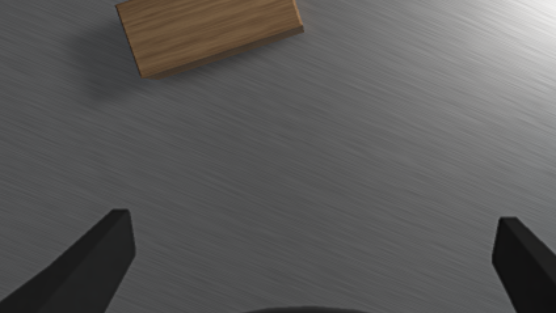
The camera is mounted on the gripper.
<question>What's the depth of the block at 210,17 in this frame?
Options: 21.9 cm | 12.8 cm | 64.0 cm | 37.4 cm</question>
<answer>21.9 cm</answer>
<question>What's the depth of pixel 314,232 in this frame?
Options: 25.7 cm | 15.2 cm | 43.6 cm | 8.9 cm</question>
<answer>25.7 cm</answer>
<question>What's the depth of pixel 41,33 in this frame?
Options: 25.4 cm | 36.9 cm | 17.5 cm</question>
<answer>25.4 cm</answer>
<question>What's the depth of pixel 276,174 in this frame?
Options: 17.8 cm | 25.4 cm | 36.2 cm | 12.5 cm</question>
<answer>25.4 cm</answer>
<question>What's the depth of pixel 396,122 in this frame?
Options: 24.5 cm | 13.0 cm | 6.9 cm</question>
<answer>24.5 cm</answer>
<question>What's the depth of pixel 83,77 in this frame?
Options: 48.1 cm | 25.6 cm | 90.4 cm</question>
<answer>25.6 cm</answer>
